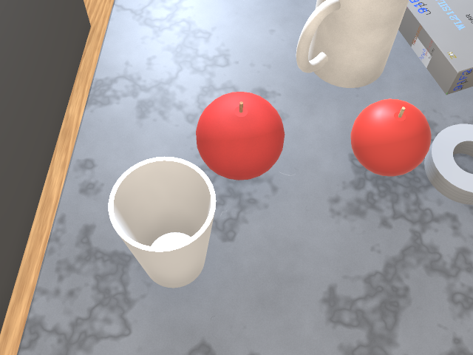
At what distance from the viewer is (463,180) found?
43.3cm

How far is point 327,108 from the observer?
19.30 inches

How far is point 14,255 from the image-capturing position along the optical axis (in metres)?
1.120

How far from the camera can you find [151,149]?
0.466 metres

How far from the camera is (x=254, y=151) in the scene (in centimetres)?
40.5

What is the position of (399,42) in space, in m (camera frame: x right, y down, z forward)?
(0.157, -0.130, 0.532)

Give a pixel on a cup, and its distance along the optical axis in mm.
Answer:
(165, 217), 405 mm

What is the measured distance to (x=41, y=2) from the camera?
1159 mm

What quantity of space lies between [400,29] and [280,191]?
21.6 centimetres

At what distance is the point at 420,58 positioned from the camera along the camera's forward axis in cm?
52.0

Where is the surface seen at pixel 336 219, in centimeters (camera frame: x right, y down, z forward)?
(7.9, 3.3, 43.5)

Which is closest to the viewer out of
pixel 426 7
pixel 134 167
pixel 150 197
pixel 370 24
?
pixel 134 167

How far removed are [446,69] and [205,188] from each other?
0.266m

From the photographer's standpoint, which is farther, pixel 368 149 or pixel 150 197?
pixel 368 149

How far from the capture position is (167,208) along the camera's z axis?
39.6 centimetres

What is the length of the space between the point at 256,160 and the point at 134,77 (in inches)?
6.47

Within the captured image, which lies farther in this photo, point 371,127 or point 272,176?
point 272,176

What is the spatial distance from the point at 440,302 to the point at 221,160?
0.627ft
